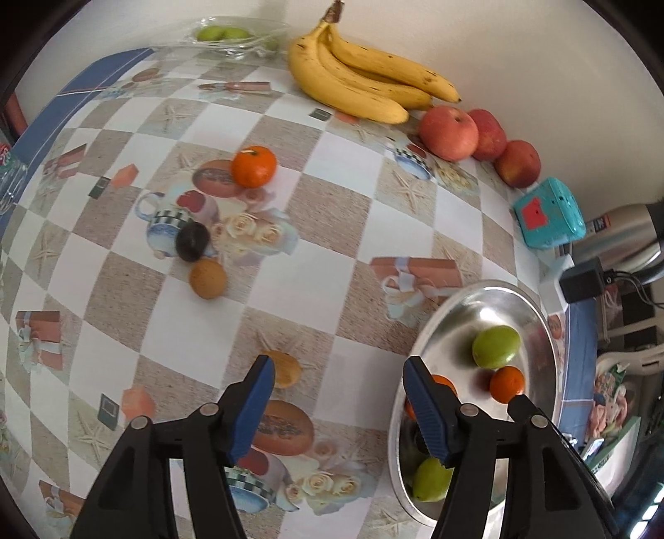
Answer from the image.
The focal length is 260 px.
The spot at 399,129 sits 25.7 centimeters from the camera.
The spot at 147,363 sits 13.6 centimeters from the camera.
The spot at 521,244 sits 26.9 centimeters from the camera.
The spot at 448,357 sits 19.6 centimeters from the camera.
